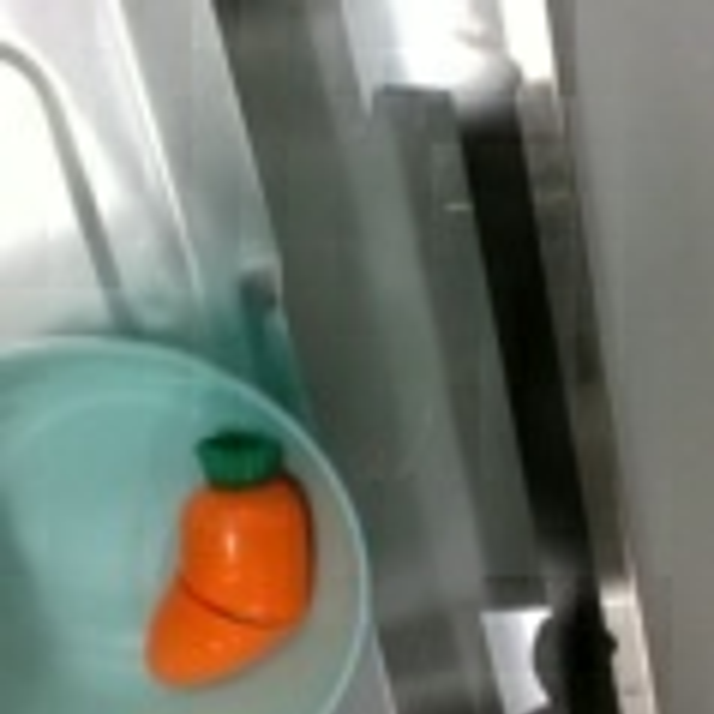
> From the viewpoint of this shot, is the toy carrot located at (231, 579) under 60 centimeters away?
yes
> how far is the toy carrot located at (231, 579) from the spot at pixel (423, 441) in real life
The distance is about 8.0 centimeters.
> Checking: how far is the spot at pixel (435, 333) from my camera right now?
Estimated at 27.7 centimeters.
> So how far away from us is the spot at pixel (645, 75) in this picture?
The spot at pixel (645, 75) sits about 29.6 centimeters away.
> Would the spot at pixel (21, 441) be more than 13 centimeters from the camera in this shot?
yes
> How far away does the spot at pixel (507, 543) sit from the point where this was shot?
That's 29.5 centimeters.
